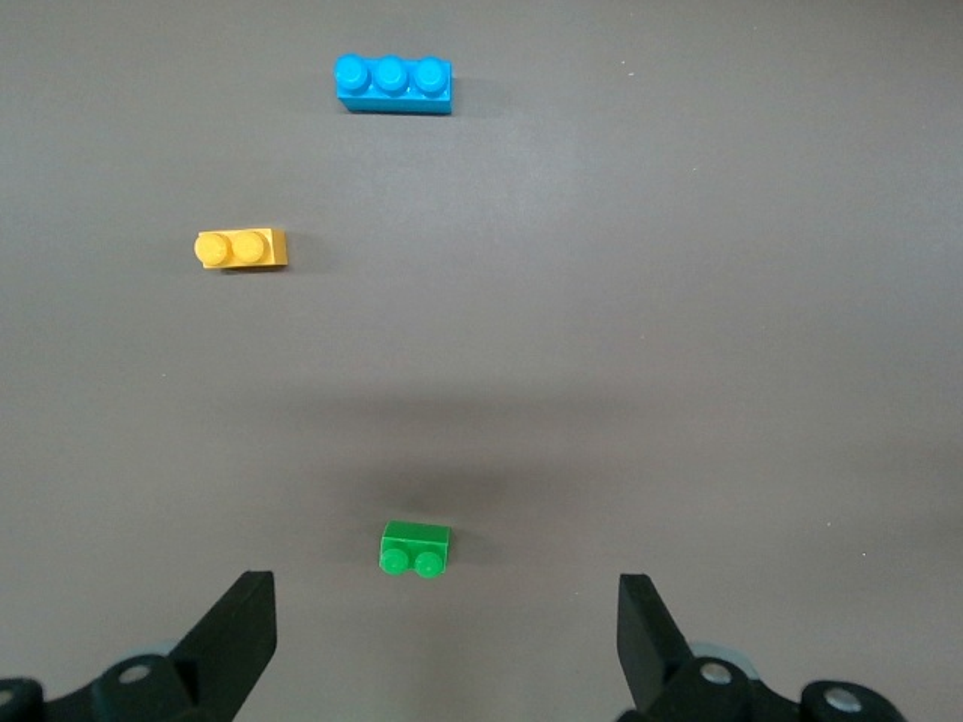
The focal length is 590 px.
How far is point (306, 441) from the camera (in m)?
0.568
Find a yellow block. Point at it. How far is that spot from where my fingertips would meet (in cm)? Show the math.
Where the fingertips would meet: at (449, 588), depth ≈ 16.4 cm
Yellow block: at (252, 247), depth ≈ 48.9 cm
Forward = object depth - fingertip depth = 48.9 - 16.4 = 32.5 cm
Right of the fingertips ≈ -18.7 cm
Down from the fingertips ≈ -16.4 cm
Total distance = sqrt(forward^2 + right^2 + down^2) = sqrt(32.5^2 + (-18.7)^2 + (-16.4)^2) = 40.9 cm
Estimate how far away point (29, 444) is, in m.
0.561
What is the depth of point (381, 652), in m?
0.610
